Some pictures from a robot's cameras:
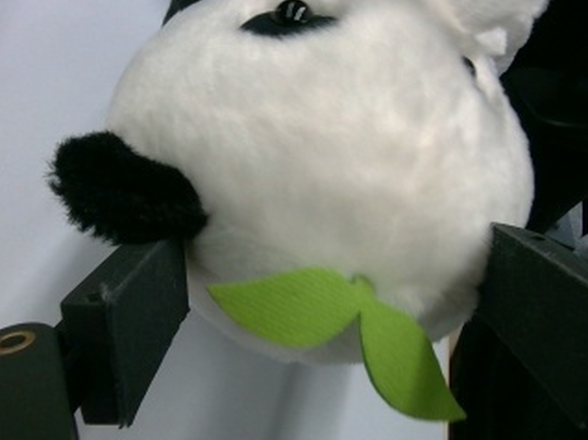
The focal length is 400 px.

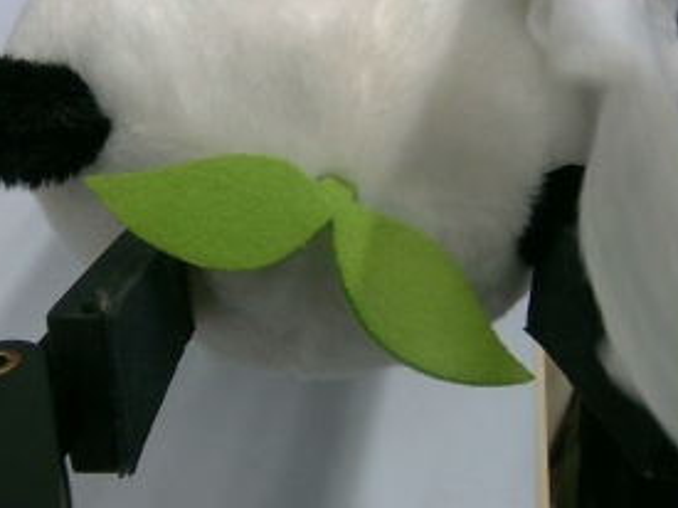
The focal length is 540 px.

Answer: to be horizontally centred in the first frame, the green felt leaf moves left.
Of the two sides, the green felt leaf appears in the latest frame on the left.
